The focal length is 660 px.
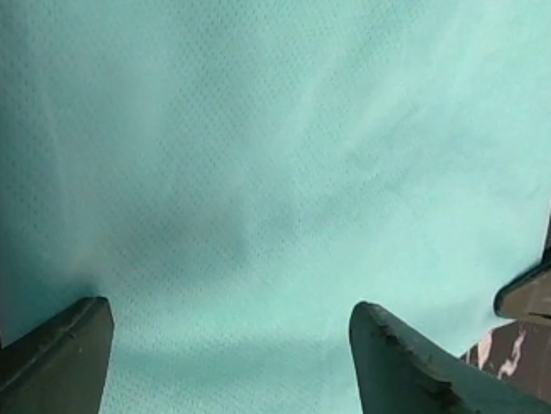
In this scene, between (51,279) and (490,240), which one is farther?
(490,240)

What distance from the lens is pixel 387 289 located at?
0.723 ft

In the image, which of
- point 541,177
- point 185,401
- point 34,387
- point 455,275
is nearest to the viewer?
point 34,387

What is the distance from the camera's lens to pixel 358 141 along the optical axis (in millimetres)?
192

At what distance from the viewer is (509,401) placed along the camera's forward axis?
93mm

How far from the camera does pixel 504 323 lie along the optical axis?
0.994ft

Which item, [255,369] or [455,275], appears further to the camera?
[455,275]

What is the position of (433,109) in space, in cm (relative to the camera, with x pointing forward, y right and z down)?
(21.4, 4.9, -3.1)

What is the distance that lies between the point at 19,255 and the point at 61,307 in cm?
1.5

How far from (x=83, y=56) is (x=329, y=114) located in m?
0.074

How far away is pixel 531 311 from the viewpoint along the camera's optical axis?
30.0cm

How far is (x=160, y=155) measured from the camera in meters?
0.146

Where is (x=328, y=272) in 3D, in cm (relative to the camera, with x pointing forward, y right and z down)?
(19.6, 1.5, 1.9)

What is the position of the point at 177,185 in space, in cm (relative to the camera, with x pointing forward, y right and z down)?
(15.1, -2.3, -0.5)

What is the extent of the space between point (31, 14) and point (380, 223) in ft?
0.408

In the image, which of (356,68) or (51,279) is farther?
(356,68)

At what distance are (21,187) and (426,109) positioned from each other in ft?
0.432

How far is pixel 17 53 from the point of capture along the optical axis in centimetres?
11.9

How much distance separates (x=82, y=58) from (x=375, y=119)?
0.310 ft

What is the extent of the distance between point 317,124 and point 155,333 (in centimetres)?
6.9

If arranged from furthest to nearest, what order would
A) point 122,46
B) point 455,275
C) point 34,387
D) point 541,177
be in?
point 541,177, point 455,275, point 122,46, point 34,387

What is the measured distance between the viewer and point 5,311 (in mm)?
131

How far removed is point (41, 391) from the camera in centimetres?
10.3
